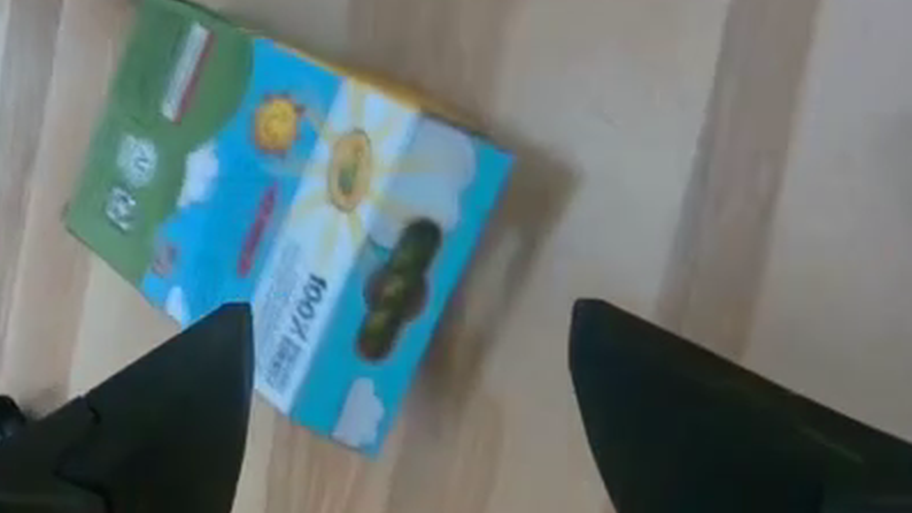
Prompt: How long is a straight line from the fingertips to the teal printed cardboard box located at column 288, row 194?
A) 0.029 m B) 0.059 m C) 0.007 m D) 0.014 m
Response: B)

